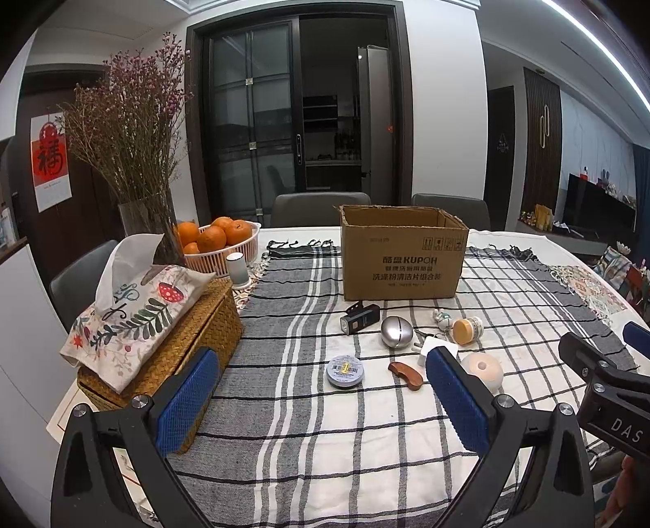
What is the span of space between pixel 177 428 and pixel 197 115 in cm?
201.2

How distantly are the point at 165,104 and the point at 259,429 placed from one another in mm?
563

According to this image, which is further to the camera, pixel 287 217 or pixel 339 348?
pixel 287 217

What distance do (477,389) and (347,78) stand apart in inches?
152.91

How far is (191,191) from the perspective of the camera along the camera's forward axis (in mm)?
1656

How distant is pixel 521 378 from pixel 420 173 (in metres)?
1.548

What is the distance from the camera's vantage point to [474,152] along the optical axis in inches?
56.76

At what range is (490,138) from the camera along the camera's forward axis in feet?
9.162

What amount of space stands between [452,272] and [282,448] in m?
0.404

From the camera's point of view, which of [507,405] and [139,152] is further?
[139,152]

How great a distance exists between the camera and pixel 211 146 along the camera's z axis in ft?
5.302

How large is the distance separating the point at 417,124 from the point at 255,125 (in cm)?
111.3

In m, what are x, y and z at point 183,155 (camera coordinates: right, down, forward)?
(-1.035, -0.816, 1.529)

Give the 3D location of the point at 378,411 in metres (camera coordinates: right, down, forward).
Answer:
(0.066, 0.180, 0.267)

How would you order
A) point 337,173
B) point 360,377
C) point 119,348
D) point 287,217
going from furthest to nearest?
point 337,173, point 287,217, point 360,377, point 119,348

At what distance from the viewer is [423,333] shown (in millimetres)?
386

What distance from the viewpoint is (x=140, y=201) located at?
35.6 cm

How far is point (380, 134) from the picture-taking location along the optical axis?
5.451 ft

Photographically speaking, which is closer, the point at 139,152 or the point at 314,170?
the point at 139,152

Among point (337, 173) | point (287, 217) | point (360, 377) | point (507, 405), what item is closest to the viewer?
point (507, 405)

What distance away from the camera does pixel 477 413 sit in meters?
0.061

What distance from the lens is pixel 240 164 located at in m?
1.685

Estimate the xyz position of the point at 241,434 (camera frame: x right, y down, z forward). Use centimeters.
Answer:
(-9.9, 20.0, 23.7)
